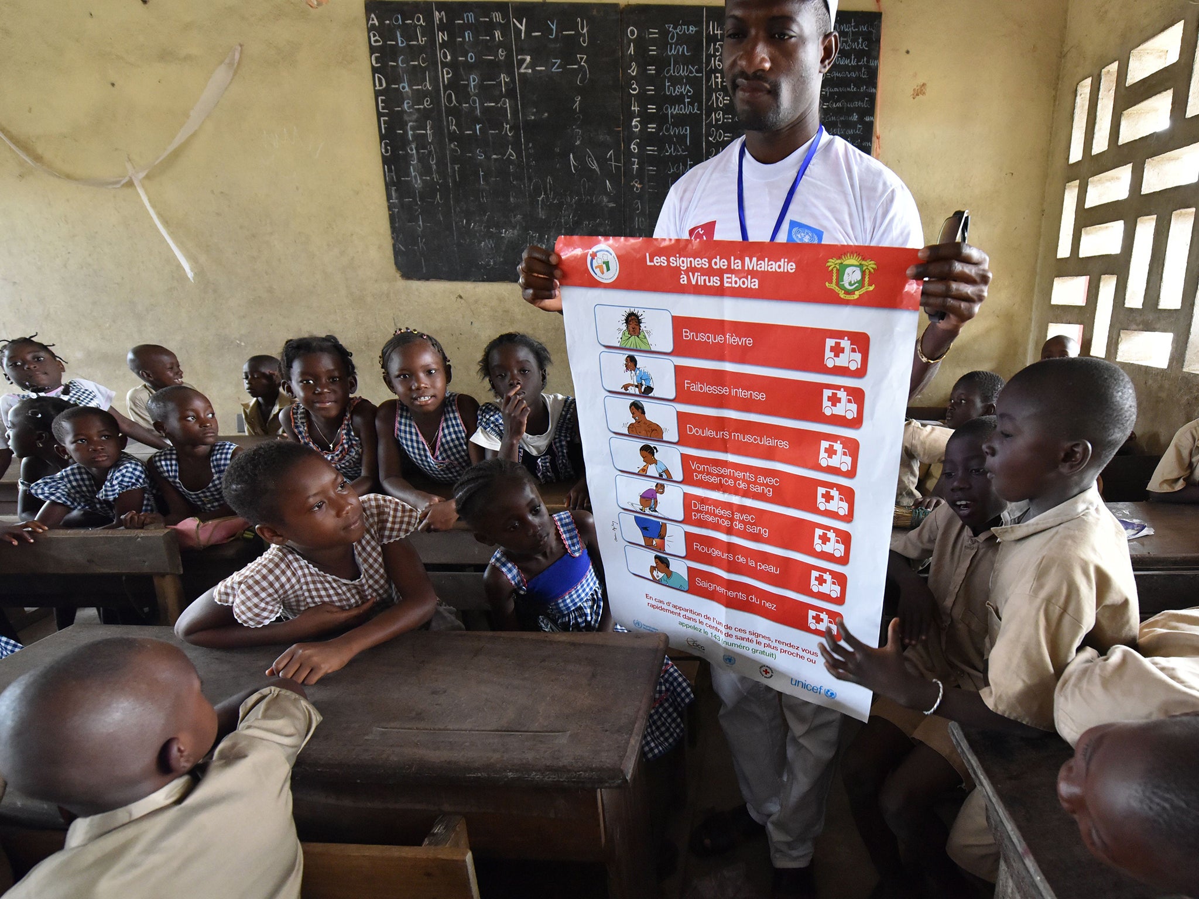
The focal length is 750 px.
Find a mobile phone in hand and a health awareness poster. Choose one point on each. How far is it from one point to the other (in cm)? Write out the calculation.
Mobile phone in hand: pixel (952, 236), depth: about 100.2 cm
Health awareness poster: pixel (743, 439), depth: about 121.0 cm
Difference across the image: about 35.7 cm
Depth difference = 121.0 - 100.2 = 20.8 cm
Total distance = sqrt(difference across the image^2 + depth difference^2) = sqrt(35.7^2 + 20.8^2) = 41.3 cm
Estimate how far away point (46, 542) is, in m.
1.76
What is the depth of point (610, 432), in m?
1.34
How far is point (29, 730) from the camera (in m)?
0.92
